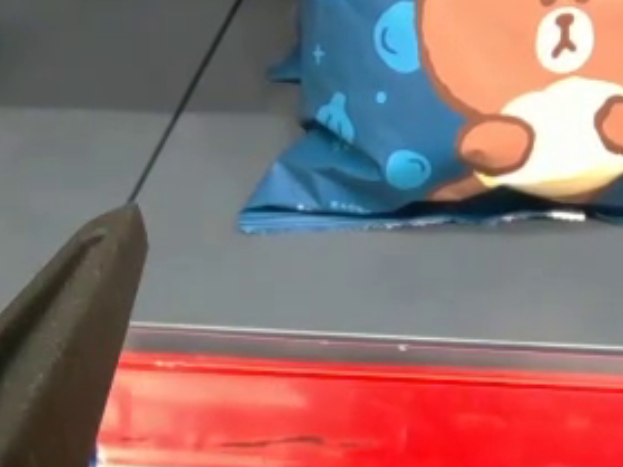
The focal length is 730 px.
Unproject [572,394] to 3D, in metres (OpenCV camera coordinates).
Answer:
(0.080, 0.049, 0.214)

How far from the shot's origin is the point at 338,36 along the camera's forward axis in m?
0.250

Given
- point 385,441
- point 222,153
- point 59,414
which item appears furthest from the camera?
point 222,153

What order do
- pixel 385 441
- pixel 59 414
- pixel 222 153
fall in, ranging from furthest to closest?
pixel 222 153 → pixel 385 441 → pixel 59 414

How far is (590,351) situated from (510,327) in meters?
0.026

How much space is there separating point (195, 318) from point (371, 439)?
0.223 feet

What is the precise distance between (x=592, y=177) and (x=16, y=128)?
24.8cm

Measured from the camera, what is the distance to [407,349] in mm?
224

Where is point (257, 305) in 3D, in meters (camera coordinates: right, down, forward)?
(-0.017, 0.024, 0.241)

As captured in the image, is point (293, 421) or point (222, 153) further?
point (222, 153)

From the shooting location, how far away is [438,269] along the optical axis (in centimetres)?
25.1

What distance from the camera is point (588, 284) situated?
9.48 inches

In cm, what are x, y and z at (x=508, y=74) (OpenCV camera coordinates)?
(6.6, -5.3, 24.2)

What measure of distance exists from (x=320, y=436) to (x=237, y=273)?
0.063 meters

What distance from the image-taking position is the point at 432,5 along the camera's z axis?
9.25 inches

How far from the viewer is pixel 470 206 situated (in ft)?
0.894

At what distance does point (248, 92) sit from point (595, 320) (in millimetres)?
203

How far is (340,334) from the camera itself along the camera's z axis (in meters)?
0.229

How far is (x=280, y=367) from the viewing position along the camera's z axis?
0.227 m

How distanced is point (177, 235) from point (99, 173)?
5.9cm

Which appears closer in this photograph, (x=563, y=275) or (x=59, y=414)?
(x=59, y=414)

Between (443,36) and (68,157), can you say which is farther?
(68,157)

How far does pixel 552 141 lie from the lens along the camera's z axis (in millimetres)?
245
